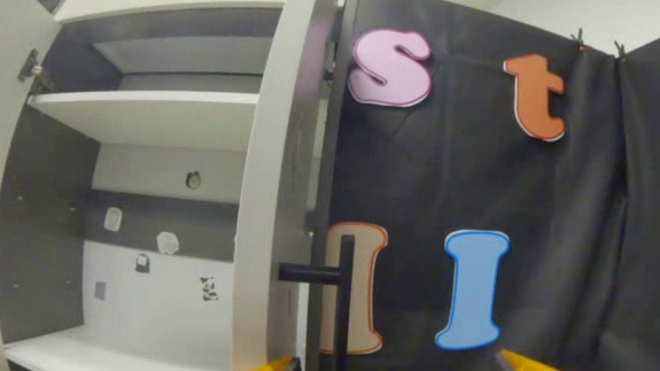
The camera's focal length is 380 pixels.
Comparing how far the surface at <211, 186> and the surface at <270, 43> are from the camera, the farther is the surface at <211, 186>.
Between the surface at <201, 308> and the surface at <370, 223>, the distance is 40.2 centimeters.
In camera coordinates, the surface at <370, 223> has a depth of 76.2 centimeters.
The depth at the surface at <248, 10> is 47.2 centimeters.
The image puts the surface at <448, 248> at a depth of 75.0 centimeters.
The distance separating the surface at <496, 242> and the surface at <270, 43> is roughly 65.0 centimeters.
